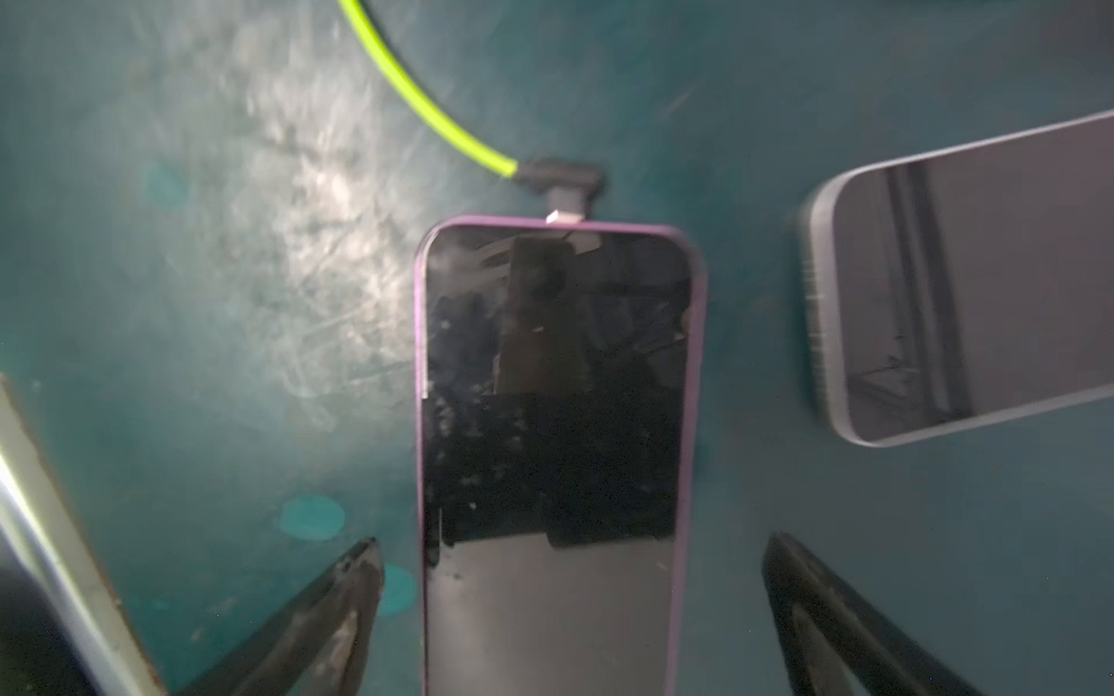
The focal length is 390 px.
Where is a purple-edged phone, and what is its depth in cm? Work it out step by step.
Location: (559, 322)
Edge pixels: (418, 456), (691, 456)
Size in the image = 691 - 418 = 273 px
Physical size ≈ 7.9 cm
Distance from the camera = focal length · physical size / size in the image = 390 · 7.9 / 273 = 11.3 cm
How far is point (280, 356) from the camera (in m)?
0.106
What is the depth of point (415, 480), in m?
0.114
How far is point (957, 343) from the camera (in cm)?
11.6
